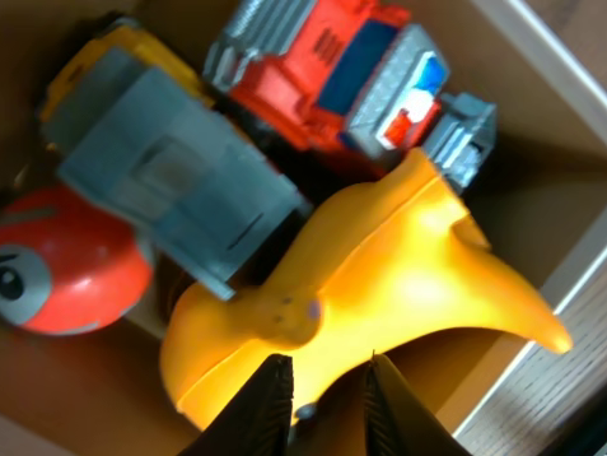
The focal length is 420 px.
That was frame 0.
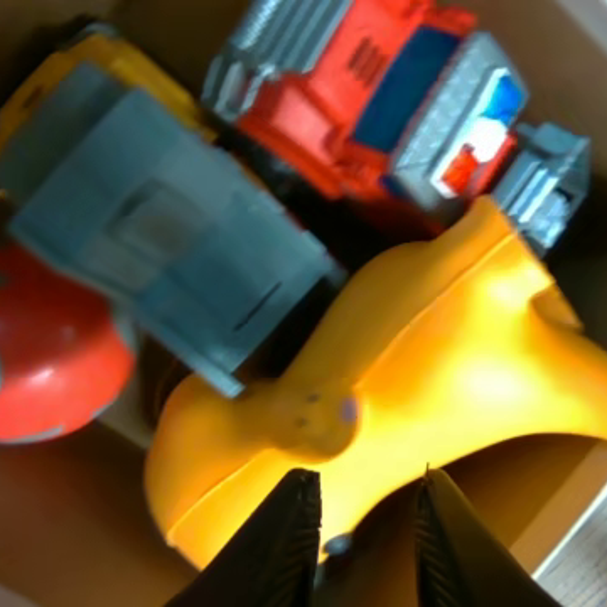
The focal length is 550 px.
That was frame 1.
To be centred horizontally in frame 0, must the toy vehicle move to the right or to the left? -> right
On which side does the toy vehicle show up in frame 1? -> left
